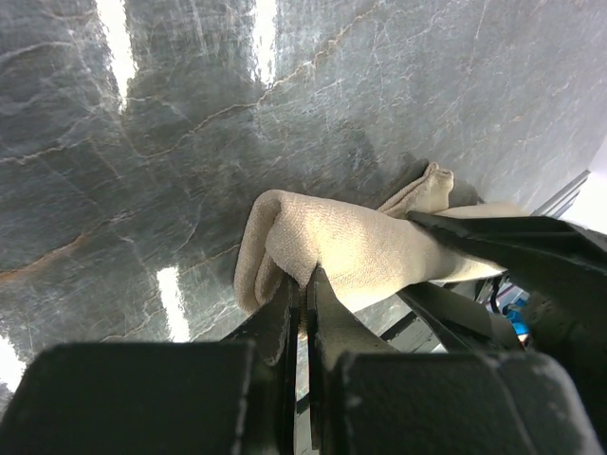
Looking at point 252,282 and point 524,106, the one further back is point 524,106.
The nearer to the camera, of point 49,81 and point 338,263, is point 49,81.
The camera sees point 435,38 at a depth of 0.16 m.
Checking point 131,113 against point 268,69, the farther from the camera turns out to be point 268,69.
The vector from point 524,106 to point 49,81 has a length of 0.30 m.
